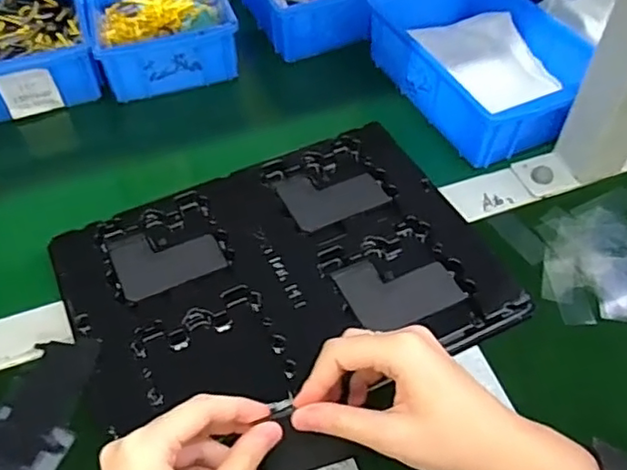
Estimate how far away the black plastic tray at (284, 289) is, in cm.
45.3
